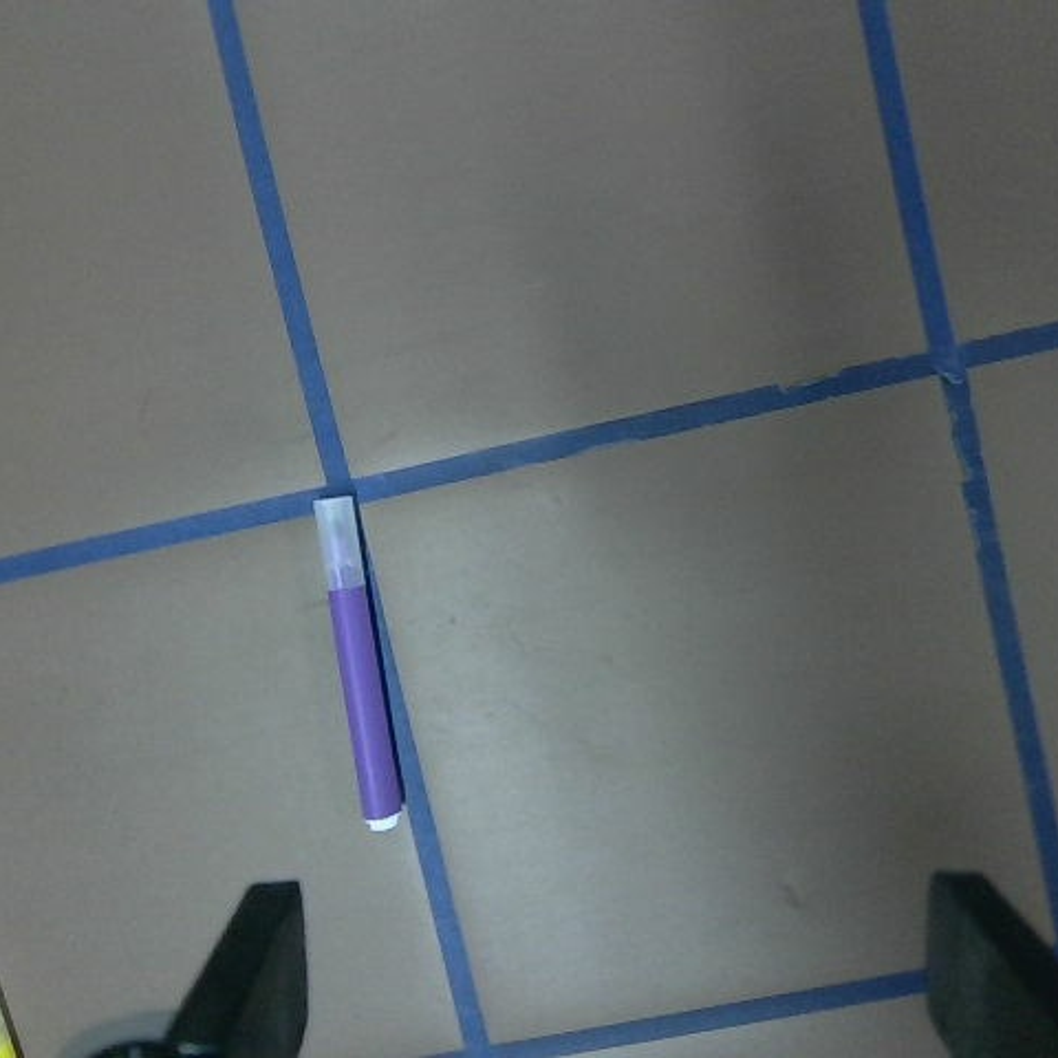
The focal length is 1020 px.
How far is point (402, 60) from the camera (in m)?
0.393
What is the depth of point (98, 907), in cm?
43.1
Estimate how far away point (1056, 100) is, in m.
0.379
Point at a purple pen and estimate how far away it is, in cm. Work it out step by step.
Pixel: (380, 792)
Endpoints: (332, 500), (386, 830)
Span in the image = √((386 - 332)² + (830 - 500)²) = 334 px
True span ≈ 13.4 cm
Distance from the camera = focal length × true span / span in the image = 1020 × 13.4 / 334 = 40.9 cm
